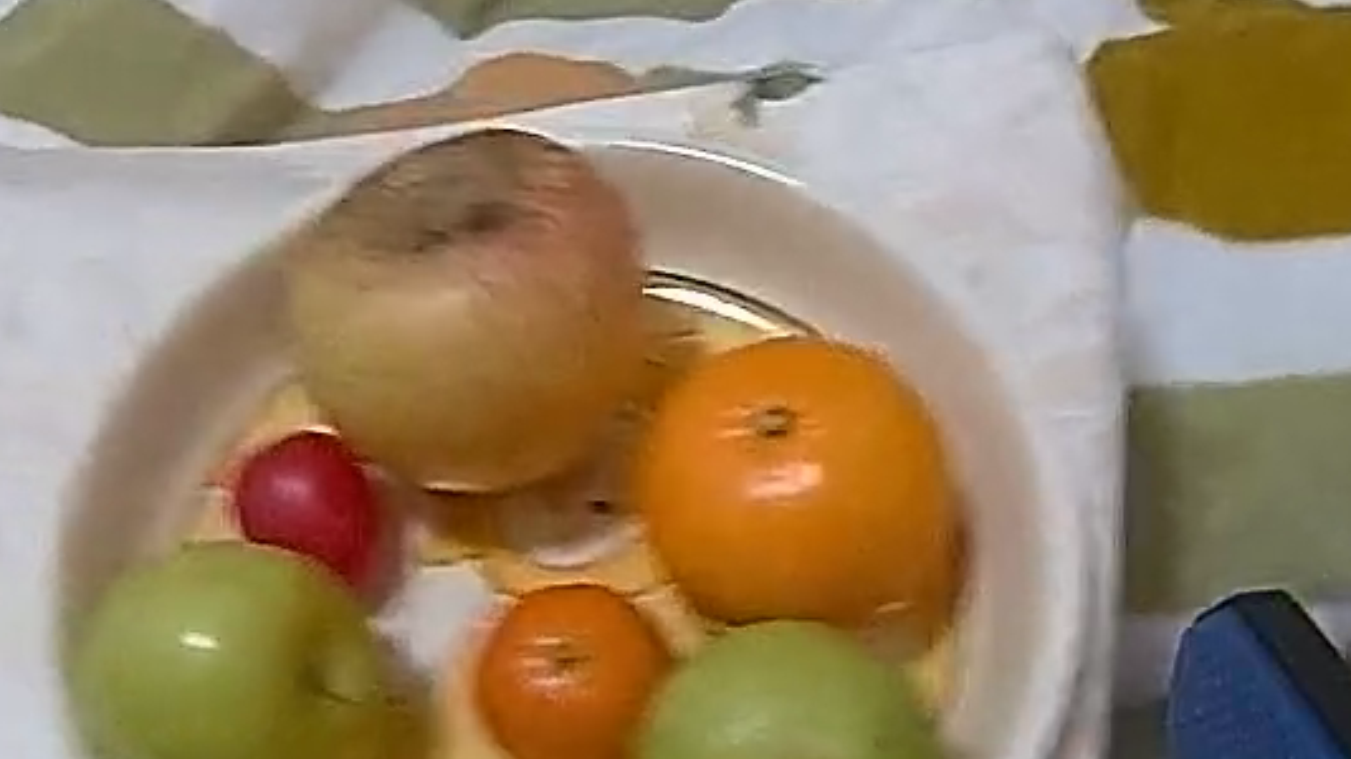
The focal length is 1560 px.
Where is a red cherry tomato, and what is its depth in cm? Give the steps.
Pixel: (299, 492)
Opposite edges: (241, 464), (384, 529)
Apparent size = √((384 − 241)² + (529 − 464)²) = 157 px
Real size ≈ 3.1 cm
Depth = focal length × real size ÷ apparent size = 1560 × 3.1 ÷ 157 = 30.8 cm
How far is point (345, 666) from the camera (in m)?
0.258
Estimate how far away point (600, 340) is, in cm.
28.7
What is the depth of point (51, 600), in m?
0.284
